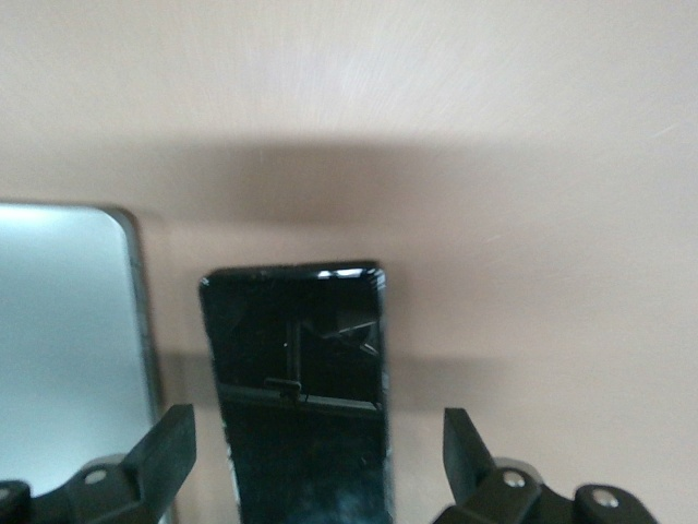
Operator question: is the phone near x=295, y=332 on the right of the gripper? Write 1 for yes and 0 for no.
0

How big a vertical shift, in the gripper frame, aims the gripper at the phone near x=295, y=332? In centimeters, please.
Up: 3 cm

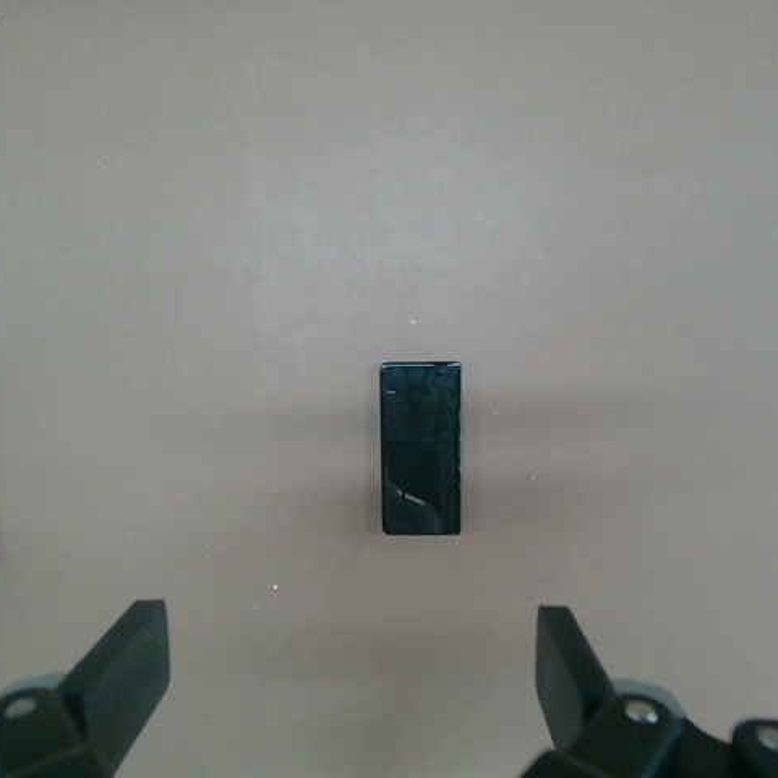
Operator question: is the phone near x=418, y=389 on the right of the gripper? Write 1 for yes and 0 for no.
1

